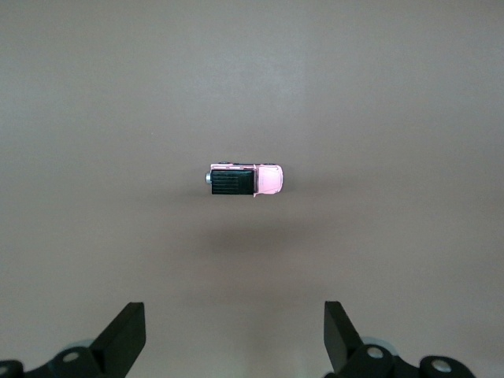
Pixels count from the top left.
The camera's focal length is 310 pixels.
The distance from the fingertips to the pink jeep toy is 35 cm.
